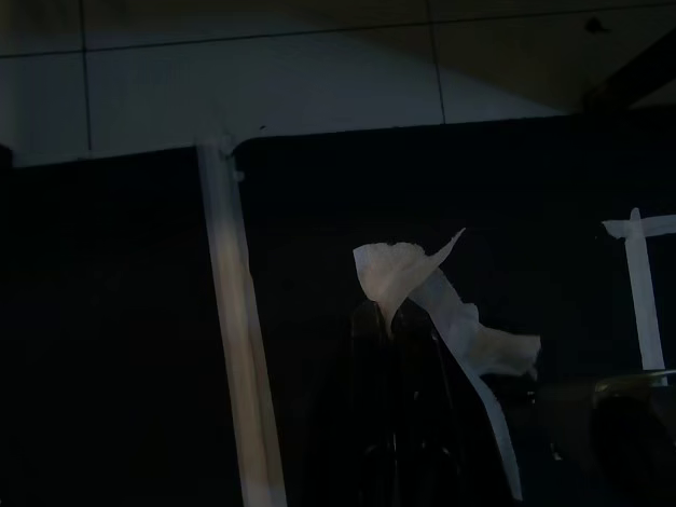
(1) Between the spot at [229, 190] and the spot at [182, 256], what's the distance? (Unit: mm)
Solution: The Euclidean distance from the spot at [229, 190] to the spot at [182, 256] measures 128 mm.
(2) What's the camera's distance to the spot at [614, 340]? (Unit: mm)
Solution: The image puts the spot at [614, 340] at a depth of 718 mm.
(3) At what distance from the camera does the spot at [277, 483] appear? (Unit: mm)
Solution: The camera sees the spot at [277, 483] at a depth of 683 mm.
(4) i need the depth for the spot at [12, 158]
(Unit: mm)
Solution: The image puts the spot at [12, 158] at a depth of 706 mm.
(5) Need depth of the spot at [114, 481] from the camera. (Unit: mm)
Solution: The distance from the camera to the spot at [114, 481] is 647 mm.
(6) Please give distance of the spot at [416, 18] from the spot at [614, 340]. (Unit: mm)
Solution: The 3D distance between the spot at [416, 18] and the spot at [614, 340] comes to 651 mm.
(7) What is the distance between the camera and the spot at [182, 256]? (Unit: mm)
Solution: From the viewpoint of this photo, the spot at [182, 256] is 694 mm away.
